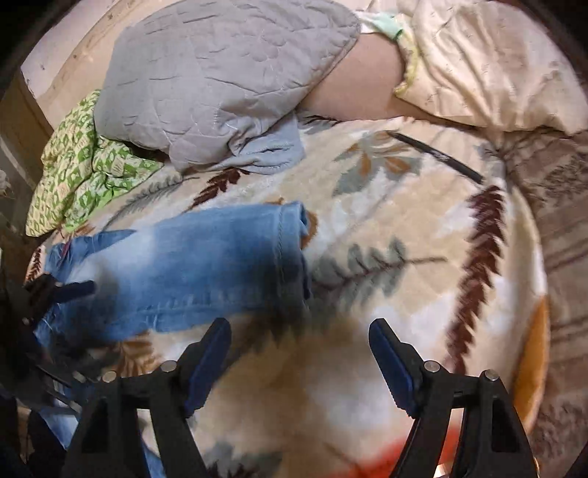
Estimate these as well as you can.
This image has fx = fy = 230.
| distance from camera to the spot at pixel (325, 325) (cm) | 17.4 |
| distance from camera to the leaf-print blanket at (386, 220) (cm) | 20.6 |
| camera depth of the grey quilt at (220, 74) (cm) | 20.9 |
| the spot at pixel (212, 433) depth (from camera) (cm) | 13.9 |
